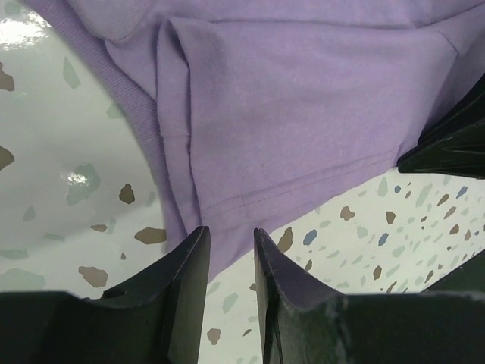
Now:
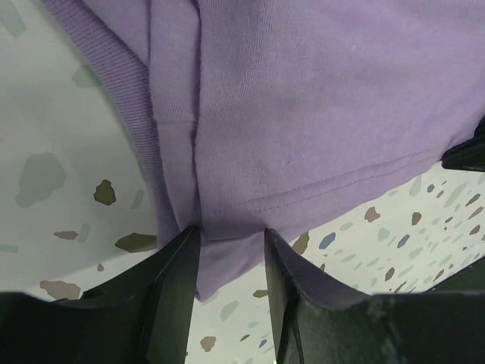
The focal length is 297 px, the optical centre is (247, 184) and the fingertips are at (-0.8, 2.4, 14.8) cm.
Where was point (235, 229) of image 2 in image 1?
[227, 221]
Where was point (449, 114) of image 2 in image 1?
[389, 125]
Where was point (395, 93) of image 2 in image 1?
[341, 109]
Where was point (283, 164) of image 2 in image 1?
[259, 167]
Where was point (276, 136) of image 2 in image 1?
[250, 145]
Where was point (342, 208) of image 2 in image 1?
[311, 202]
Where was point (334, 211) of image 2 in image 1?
[305, 204]
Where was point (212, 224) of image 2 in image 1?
[207, 216]
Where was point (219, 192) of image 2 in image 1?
[211, 191]
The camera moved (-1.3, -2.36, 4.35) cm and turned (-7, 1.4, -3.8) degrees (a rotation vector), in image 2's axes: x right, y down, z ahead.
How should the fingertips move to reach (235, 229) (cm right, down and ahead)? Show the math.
Same point in image 1: (227, 221)
Lens distortion: small
Corrected for the turn = (227, 221) rotated by (7, -1.4, 3.8) degrees = (219, 183)
Disparity in y = 183 - 229 = -46 px
Pixels from centre = 183 - 184 = -1 px
Depth = (focal length * move down - pixels from centre * move ahead) / disparity = (297 * (-2.36) - (-1) * 4.35) / (-46) = (-700.92 - (-4.35)) / (-46) = -696.57 / (-46) = 15.1 cm
Right of the camera = (x - centre x) * depth / focal length = (235 - 247) * 15.1 / 297 = -0.6 cm
Down from the camera = (y - centre y) * depth / focal length = (229 - 184) * 15.1 / 297 = 2.3 cm
From the fingertips = (right, down, depth) - fingertips = (-0.6, 2.3, 15.1) - (-0.8, 2.4, 14.8) = (0.2, -0.1, 0.3) cm
Is that point where the fingertips would close? yes
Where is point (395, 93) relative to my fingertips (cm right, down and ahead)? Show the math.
Same point in image 1: (341, 109)
Lens distortion: small
Corrected for the turn = (341, 109) rotated by (7, -1.4, 3.8) degrees = (343, 76)
Disparity in x = 343 - 395 = -52 px
Pixels from centre = 343 - 247 = 96 px
Depth = (focal length * move right - pixels from centre * move ahead) / disparity = (297 * (-1.3) - 96 * 4.35) / (-52) = (-386.1 - 417.6) / (-52) = -803.7 / (-52) = 15.5 cm
Right of the camera ≈ 7.9 cm
Down from the camera ≈ -4.8 cm
From the fingertips = (right, down, depth) - fingertips = (7.9, -4.8, 15.5) - (-0.8, 2.4, 14.8) = (8.7, -7.2, 0.7) cm
Is that point where the fingertips would close? no
